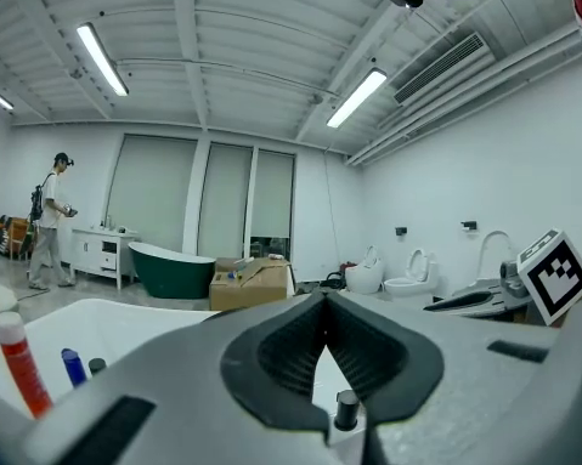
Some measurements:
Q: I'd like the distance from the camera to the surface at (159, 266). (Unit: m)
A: 2.297
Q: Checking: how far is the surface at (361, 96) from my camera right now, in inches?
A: 67.6
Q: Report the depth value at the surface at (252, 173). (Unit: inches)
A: 128.1
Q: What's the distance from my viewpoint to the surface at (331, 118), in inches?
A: 90.3
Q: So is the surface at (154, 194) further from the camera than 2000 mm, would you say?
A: Yes
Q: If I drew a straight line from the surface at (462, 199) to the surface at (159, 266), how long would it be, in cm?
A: 412.0
